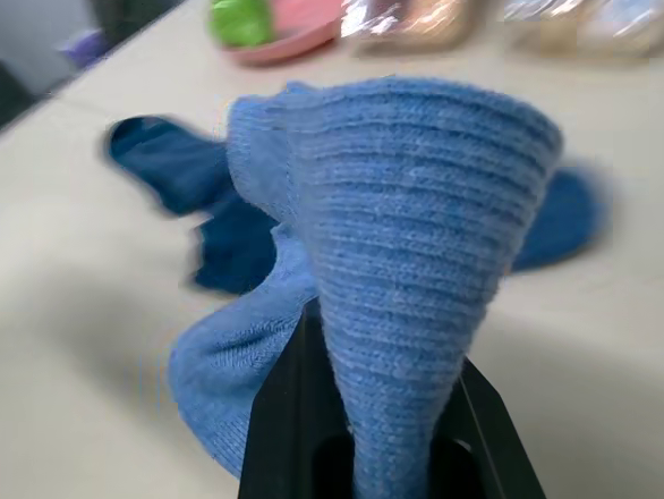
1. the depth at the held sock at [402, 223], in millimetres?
53 mm.
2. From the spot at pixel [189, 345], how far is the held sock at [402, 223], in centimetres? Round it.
8 cm.
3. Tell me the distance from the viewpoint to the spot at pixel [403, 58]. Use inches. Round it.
16 in.
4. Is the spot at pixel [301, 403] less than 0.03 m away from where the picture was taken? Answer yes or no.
No.
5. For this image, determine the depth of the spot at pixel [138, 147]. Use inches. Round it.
16 in.
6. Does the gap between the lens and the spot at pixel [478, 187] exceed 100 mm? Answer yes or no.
No.
